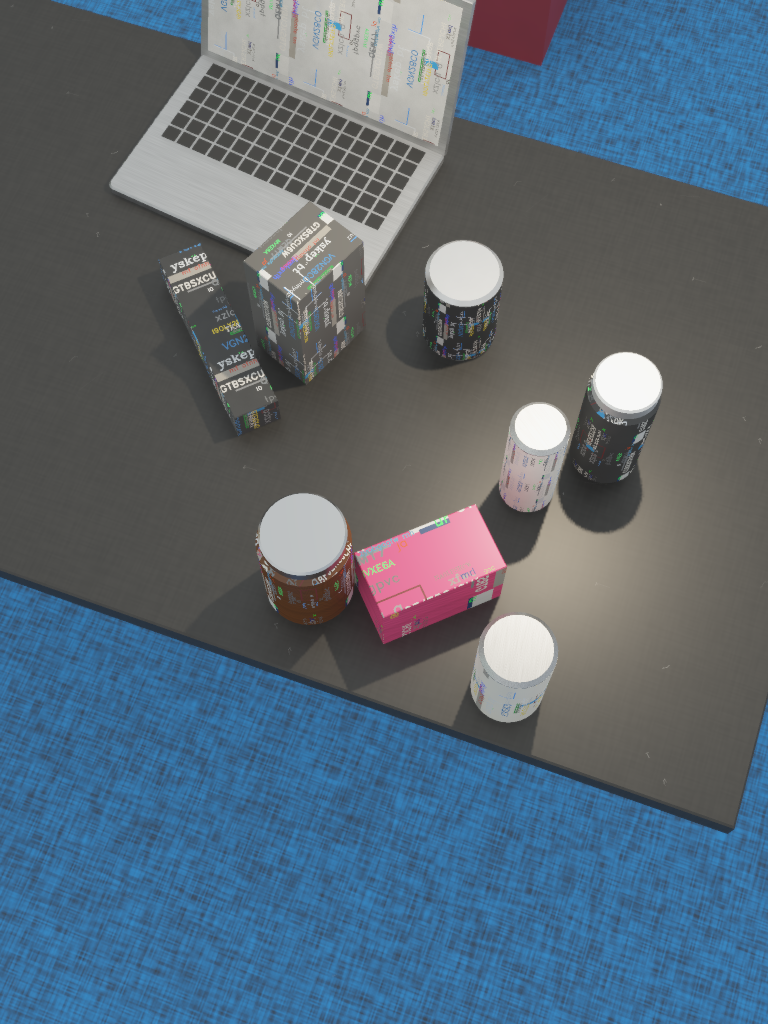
**Question:** Who is nearer to the camera, the box at pixel (220, 340) or the spot at (194, 13)?
**Answer:** the box at pixel (220, 340)

**Question:** How far from the camera would you say the spot at (191, 173) is? (Unit: metres)
**Answer:** approximately 1.43 meters

**Question:** What is the depth value of the spot at (454, 358)? (Unit: metres)
**Answer:** approximately 1.35 meters

**Question:** The jar at pixel (615, 417) — depth? (Unit: metres)
**Answer:** approximately 1.18 meters

**Question:** From where this photo was taken, how far away is the spot at (692, 27)? (Unit: metres)
**Answer:** approximately 2.61 meters

**Question:** Which one is deeper in the image, the spot at (429, 558) or the spot at (337, 148)?
**Answer:** the spot at (337, 148)

**Question:** So is the spot at (534, 491) further from the camera than 2 meters, would you say?
**Answer:** no

